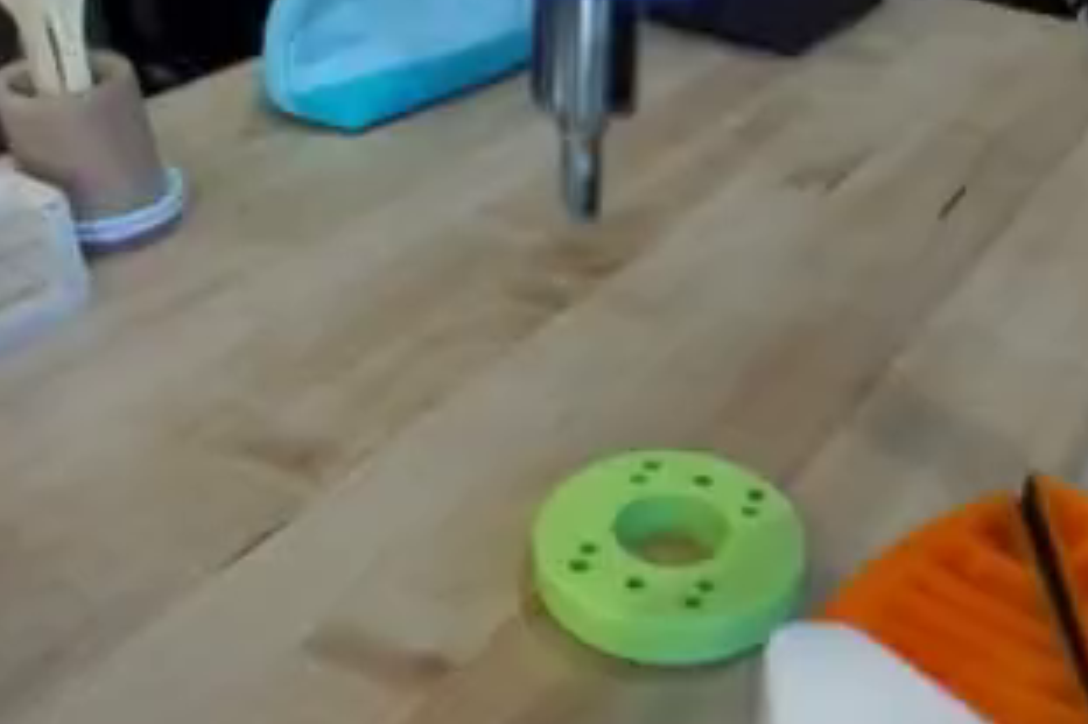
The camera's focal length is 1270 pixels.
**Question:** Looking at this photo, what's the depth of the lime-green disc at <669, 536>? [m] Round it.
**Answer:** Approximately 0.43 m.

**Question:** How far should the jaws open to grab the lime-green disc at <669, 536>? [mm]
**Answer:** Approximately 85 mm.

